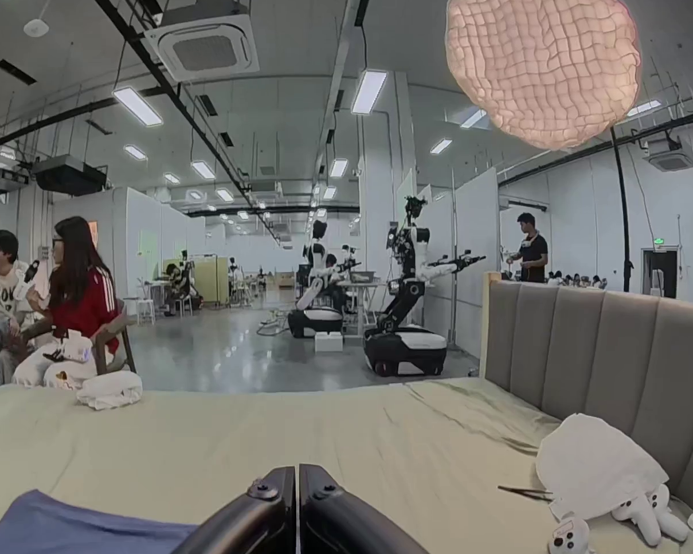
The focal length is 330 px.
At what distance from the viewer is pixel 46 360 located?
0.969 m

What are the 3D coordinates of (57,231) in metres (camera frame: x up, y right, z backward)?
(0.280, -1.345, -1.132)

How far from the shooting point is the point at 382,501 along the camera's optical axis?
45.5 cm

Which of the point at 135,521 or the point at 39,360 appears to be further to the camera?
the point at 39,360

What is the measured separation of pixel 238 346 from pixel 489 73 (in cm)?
369.1

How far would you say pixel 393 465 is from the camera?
57.0 cm

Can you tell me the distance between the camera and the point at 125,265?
5.740 metres

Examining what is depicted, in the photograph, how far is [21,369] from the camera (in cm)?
86.4

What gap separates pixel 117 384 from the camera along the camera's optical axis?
0.817 metres

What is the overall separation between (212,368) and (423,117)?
6709 millimetres

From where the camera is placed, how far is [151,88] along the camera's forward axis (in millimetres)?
3707

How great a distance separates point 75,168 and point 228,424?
7.145 meters

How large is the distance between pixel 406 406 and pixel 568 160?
781.3 cm

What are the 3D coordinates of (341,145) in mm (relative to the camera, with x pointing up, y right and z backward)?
(3012, -57, -7130)

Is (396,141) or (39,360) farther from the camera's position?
(396,141)

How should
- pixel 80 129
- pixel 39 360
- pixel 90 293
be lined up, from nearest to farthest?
pixel 39 360, pixel 90 293, pixel 80 129

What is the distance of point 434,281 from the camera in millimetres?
4141

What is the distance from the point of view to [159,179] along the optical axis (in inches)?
277.45

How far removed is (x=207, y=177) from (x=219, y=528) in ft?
27.340

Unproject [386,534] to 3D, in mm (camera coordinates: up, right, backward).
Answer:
(-57, 11, -58)

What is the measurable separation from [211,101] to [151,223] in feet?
10.033

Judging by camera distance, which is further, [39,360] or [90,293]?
[90,293]

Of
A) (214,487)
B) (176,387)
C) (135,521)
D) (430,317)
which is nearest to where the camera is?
(135,521)
